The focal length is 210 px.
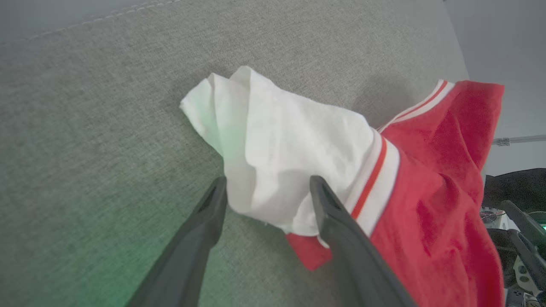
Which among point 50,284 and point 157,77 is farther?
point 157,77

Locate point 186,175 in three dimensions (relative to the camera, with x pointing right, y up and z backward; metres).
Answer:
(-0.047, -0.015, -0.117)

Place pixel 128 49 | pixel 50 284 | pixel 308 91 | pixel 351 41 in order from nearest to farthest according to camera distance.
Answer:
pixel 50 284 → pixel 128 49 → pixel 308 91 → pixel 351 41

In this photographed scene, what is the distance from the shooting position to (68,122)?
9.5 centimetres

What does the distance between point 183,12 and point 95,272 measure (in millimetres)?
152

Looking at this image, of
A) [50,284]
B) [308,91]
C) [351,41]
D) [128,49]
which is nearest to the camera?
[50,284]

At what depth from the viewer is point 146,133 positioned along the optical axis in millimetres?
111

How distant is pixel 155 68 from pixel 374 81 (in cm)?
22.1

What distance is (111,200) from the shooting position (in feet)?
0.321

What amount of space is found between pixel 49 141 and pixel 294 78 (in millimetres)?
155

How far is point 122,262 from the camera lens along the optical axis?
0.096 metres

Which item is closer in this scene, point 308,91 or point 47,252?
point 47,252

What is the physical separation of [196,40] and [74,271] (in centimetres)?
13.8

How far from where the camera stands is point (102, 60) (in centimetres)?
10.6

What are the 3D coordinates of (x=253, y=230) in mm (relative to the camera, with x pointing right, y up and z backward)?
(-11, -50, -131)

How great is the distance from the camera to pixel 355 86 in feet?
0.711

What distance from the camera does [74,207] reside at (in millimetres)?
90

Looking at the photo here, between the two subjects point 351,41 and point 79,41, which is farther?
point 351,41

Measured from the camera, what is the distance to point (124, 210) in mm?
100

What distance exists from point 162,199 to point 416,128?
0.210 meters

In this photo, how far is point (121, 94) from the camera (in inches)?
4.28

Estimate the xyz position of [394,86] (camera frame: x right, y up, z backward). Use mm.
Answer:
(157, 80, -264)
